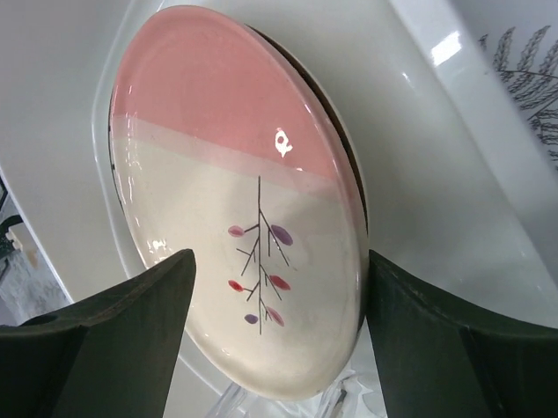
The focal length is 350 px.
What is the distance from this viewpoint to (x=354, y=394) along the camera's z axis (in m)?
0.179

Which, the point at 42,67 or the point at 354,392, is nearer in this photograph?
the point at 354,392

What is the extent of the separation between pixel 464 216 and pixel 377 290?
0.175 feet

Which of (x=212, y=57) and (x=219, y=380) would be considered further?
(x=219, y=380)

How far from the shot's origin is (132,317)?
0.285 ft

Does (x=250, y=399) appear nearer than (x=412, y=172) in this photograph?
No

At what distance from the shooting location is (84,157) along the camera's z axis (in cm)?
27.1

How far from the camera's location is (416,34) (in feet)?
0.209

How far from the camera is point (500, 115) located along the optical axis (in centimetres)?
6.1

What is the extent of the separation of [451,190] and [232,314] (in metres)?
0.129

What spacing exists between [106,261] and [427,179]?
233 mm

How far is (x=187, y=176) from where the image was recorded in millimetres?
188

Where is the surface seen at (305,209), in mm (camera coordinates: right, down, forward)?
(11, 0, 137)

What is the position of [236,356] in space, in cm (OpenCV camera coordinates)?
(-2.5, 8.7, 20.3)

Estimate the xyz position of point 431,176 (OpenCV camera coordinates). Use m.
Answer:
(0.064, -0.014, 0.144)

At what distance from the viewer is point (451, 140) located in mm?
135

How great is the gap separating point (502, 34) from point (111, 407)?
0.525 feet

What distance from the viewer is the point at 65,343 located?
0.060 metres

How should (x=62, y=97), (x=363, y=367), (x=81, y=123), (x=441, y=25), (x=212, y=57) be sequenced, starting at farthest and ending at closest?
(x=81, y=123), (x=62, y=97), (x=363, y=367), (x=212, y=57), (x=441, y=25)

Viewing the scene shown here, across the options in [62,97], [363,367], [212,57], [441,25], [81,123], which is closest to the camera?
[441,25]

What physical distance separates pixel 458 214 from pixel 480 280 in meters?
0.031

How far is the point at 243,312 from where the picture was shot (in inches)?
7.37

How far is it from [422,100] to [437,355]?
99 mm
